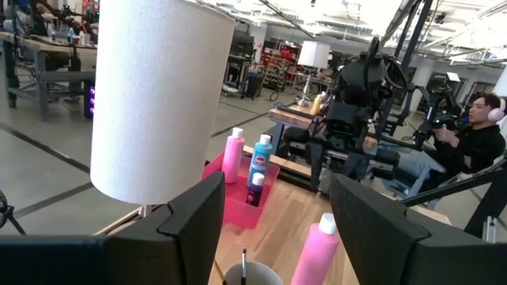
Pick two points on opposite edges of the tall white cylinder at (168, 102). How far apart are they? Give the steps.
True size ≈ 14.2 cm
Endpoints: (96, 97), (216, 106)
Size in the image = √((216 − 96)² + (106 − 97)²) = 120 px
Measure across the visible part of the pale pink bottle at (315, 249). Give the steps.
True size ≈ 4.7 cm
Endpoints: (304, 246), (333, 256)
Size in the image = √((333 − 304)² + (256 − 246)²) = 31 px
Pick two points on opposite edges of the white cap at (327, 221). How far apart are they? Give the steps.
True size ≈ 3.1 cm
Endpoints: (327, 213), (327, 233)
Size in the image = 233 − 213 = 20 px
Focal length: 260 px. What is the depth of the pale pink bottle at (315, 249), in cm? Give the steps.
Distance = focal length × true size / size in the image = 260 × 4.7 / 31 = 39.4 cm
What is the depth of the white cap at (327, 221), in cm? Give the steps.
Distance = focal length × true size / size in the image = 260 × 3.1 / 20 = 40.3 cm
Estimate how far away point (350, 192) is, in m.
0.09
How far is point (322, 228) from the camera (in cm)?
39.6
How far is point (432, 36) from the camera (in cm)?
467.2
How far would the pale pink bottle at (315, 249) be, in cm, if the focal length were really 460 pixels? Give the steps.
Distance = focal length × true size / size in the image = 460 × 4.7 / 31 = 69.7 cm
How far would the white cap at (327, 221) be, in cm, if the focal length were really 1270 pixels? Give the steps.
Distance = focal length × true size / size in the image = 1270 × 3.1 / 20 = 196.8 cm
